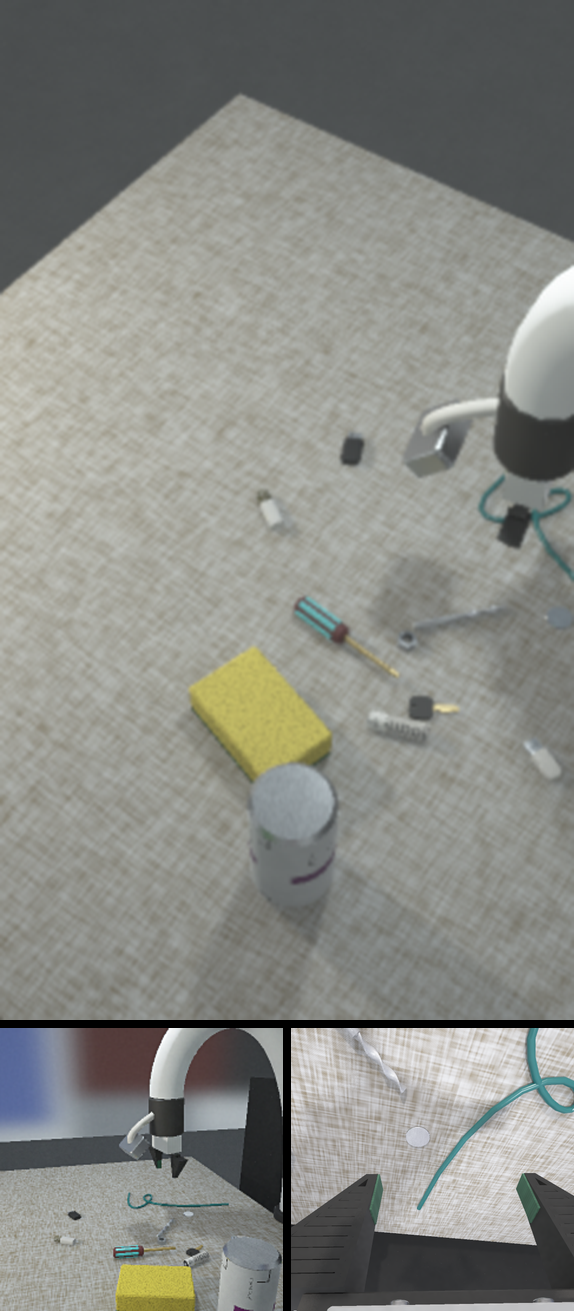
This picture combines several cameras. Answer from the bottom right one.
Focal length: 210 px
Question: need distance the surface at 498,1188 to the coin at 417,1136
Give it in inches. Digits only.
Answer: 5.0

Question: need distance the surface at 383,1091 to the surface at 428,1178
Give it in inches. Digits only.
Answer: 4.4

Question: need distance the surface at 510,1083 to the surface at 505,1161
Give it in inches. Digits only.
Answer: 3.5

Question: need distance the surface at 316,1173 to the surface at 490,1047
Give it in inches. Digits only.
Answer: 8.3

Question: Is the surface at 428,1178 nearer the camera than the coin at 417,1136, or is it the reverse?
Answer: coin at 417,1136

